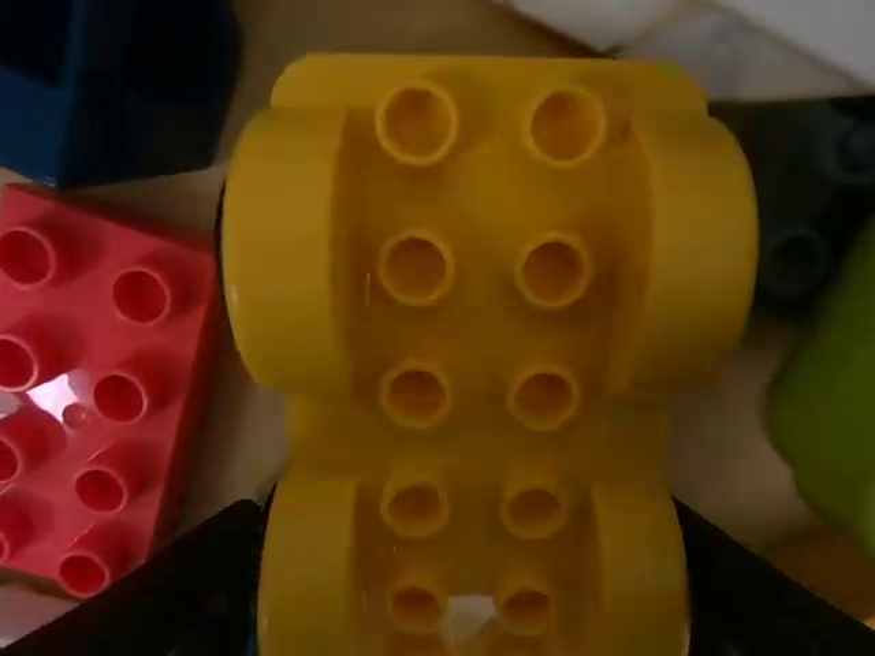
The distance separating the dark blue block located at (116, 96) from the fingertips is 80 millimetres.
Taken left-right from the claw, the red brick located at (103, 397) is located 53 millimetres to the left.
In the eye-in-hand camera, the up/down gap between the gripper's aim and the red brick located at (103, 397) is 29 millimetres up.
